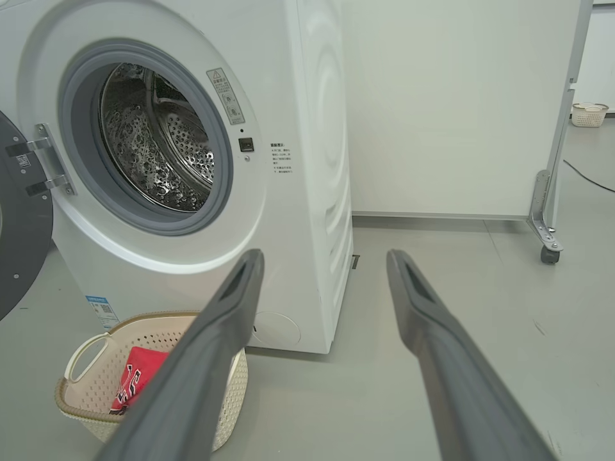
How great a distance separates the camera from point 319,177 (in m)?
0.558

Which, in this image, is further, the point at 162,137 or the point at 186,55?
the point at 162,137

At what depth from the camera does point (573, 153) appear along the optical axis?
178.0cm

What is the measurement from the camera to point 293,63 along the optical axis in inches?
16.53

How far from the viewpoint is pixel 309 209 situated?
49.9cm

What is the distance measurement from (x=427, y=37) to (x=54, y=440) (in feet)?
4.158

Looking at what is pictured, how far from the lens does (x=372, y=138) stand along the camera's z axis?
1.022m

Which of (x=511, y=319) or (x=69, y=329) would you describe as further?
(x=69, y=329)

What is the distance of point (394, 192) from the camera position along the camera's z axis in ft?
3.547

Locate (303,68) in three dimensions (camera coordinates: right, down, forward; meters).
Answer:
(-0.005, -0.231, 0.461)

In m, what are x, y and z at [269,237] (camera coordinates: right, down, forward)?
(-0.066, 0.011, 0.538)

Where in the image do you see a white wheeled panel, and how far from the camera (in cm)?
[448, 108], 92.9 cm

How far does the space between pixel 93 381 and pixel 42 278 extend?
82.5 centimetres

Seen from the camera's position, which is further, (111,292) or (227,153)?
(111,292)

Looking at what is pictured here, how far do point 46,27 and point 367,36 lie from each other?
2.448 feet

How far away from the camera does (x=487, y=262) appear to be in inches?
36.40

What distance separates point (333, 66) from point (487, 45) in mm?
483

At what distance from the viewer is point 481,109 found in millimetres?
906
